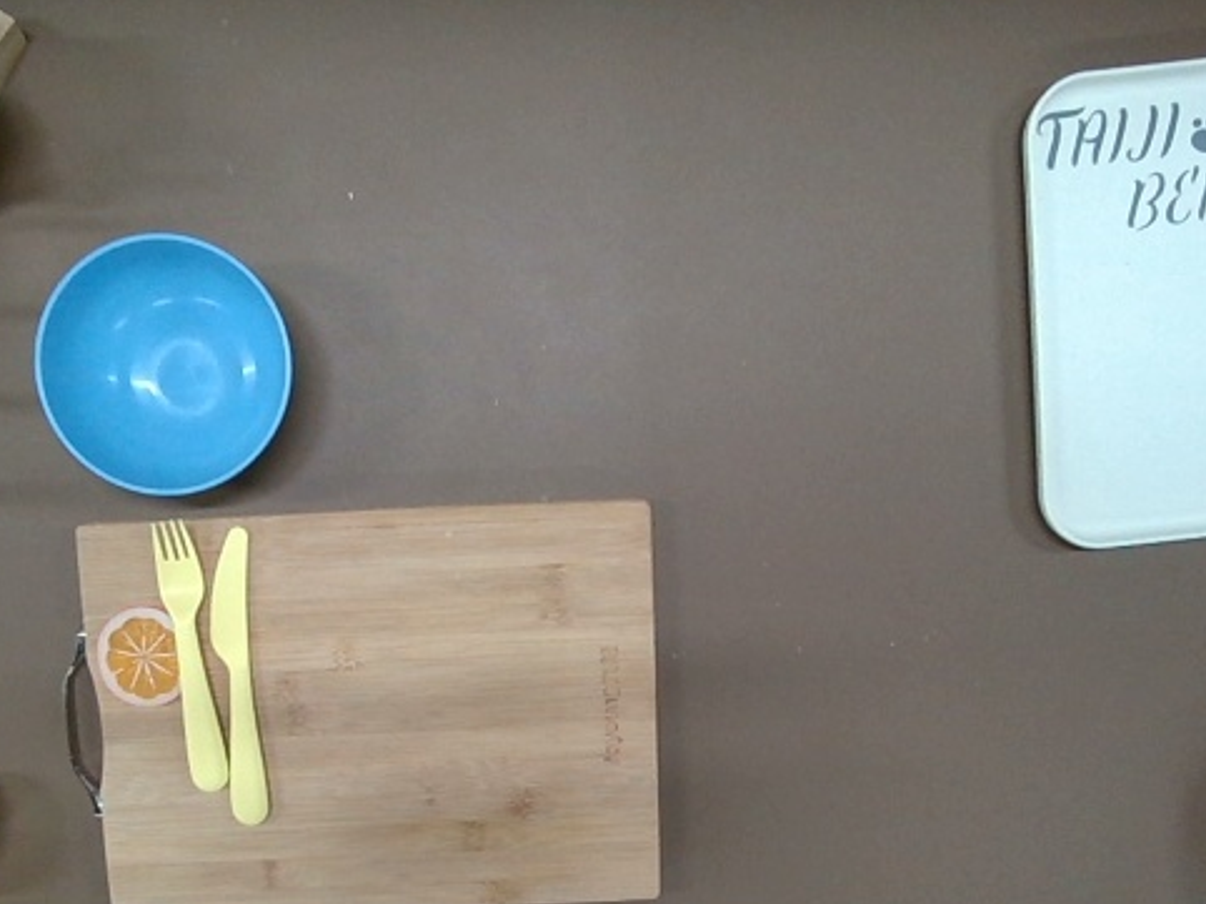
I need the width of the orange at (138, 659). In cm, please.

Just about 4.6 cm.

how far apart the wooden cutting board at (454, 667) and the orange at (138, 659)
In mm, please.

It comes to 182 mm.

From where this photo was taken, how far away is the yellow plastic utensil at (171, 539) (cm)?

The camera is 55.1 cm from the yellow plastic utensil at (171, 539).

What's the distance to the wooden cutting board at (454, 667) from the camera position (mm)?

Estimated at 560 mm.

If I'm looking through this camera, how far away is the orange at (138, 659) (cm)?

I'd say 55.7 cm.

